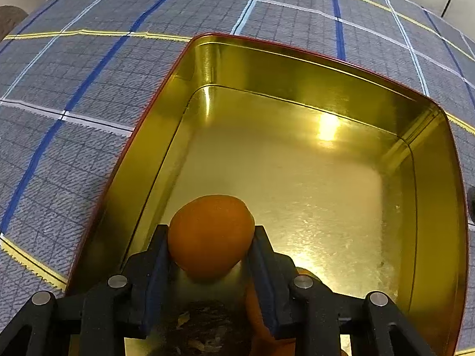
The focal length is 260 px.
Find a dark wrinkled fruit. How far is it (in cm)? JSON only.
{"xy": [207, 339], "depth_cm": 8.9}
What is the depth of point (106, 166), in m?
0.160
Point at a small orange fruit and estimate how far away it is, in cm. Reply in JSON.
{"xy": [210, 235], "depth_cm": 9.7}
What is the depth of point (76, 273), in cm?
8.4
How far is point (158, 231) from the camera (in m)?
0.109
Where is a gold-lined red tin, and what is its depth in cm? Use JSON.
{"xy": [291, 68], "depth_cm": 14.8}
